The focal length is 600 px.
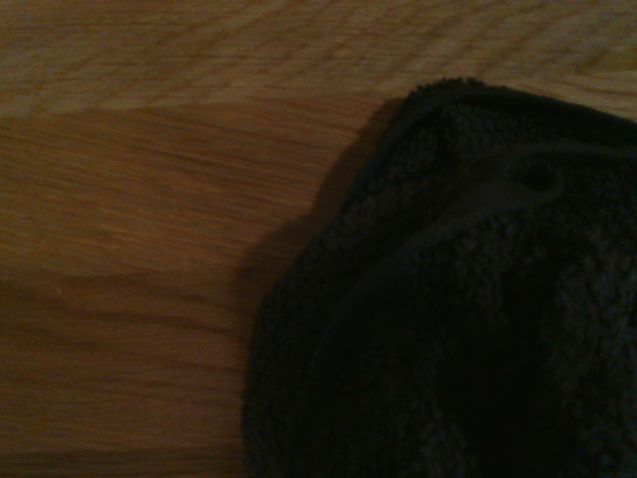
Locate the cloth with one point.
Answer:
[478,299]

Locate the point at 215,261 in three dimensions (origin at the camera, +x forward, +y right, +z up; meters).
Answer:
(0.182, -0.031, -0.008)

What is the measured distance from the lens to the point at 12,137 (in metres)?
0.192

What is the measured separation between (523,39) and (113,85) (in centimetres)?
12.7

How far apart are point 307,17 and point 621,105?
9.8 centimetres

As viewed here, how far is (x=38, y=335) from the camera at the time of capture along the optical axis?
0.598 feet

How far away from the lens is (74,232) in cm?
18.6

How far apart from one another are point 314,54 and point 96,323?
10.6cm

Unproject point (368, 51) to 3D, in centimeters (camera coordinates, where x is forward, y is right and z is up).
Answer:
(18.8, 1.5, 5.6)

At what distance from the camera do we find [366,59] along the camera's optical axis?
0.614ft

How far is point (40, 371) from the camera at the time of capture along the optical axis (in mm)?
181

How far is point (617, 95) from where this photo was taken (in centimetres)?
18.0

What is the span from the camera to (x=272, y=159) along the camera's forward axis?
0.185m

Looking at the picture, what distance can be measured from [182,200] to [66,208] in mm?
36

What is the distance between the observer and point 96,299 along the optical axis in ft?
0.600
